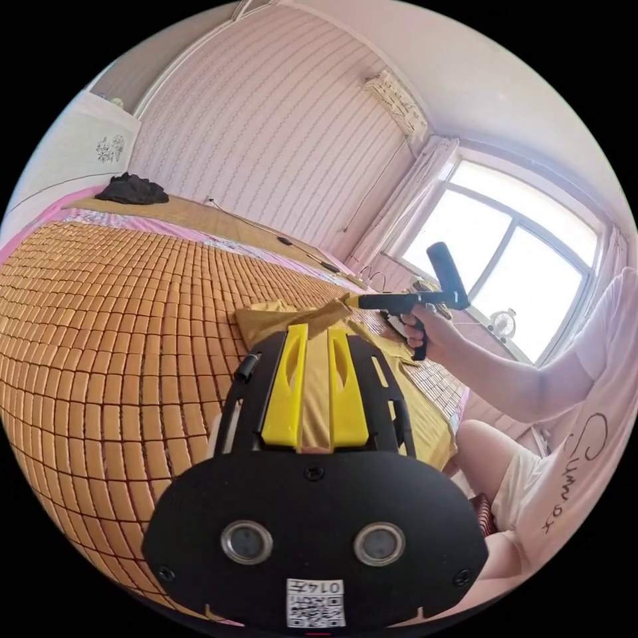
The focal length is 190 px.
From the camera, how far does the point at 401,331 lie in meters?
0.868

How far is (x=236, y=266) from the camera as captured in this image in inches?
22.26

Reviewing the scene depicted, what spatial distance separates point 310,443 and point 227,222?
1.284 metres

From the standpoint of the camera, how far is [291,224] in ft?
5.834

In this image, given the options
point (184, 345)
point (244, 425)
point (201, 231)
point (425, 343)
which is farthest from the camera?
point (201, 231)

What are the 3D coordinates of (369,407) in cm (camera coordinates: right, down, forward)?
(1.9, 3.4, 7.1)

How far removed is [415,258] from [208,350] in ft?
8.008

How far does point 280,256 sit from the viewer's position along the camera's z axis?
3.084ft

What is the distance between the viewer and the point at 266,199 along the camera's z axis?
4.874 ft

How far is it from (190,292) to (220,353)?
6.78 inches

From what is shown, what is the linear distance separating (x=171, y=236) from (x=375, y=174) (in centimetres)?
224.6

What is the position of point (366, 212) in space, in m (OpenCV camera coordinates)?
(0.562, -1.405, 2.070)

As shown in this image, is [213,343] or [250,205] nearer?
[213,343]

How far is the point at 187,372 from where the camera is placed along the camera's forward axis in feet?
0.667

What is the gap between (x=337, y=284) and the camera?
1095 mm

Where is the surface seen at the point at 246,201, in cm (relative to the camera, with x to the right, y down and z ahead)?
(-68.7, -112.0, 140.6)

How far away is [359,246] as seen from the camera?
87.94 inches

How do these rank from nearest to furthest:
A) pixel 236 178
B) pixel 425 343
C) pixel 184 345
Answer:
1. pixel 184 345
2. pixel 425 343
3. pixel 236 178

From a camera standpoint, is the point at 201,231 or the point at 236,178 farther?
the point at 236,178

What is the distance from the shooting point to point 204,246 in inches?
21.61

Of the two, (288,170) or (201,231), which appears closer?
(201,231)

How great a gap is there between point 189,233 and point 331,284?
732 mm

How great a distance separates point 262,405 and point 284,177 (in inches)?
77.47
